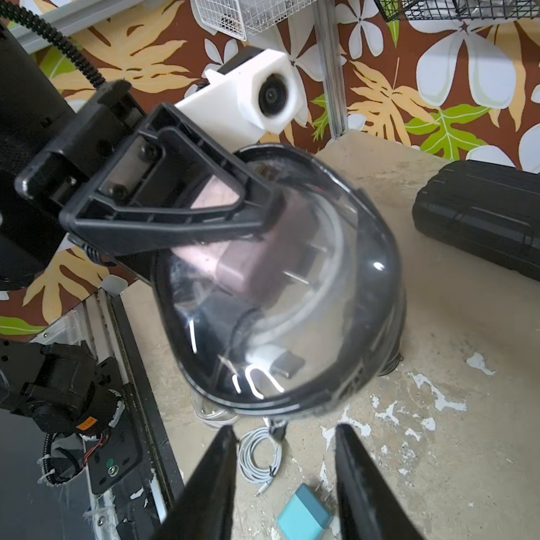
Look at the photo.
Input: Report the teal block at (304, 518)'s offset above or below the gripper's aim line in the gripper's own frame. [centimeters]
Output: Move 26.7 centimeters down.
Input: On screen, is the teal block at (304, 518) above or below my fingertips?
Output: The teal block at (304, 518) appears below the fingertips in the image.
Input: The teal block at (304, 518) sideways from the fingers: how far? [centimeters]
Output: Looks like 2.1 centimeters to the right.
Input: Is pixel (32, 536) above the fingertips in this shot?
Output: No.
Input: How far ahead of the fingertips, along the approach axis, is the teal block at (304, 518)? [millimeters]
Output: About 110 millimeters, forward only.
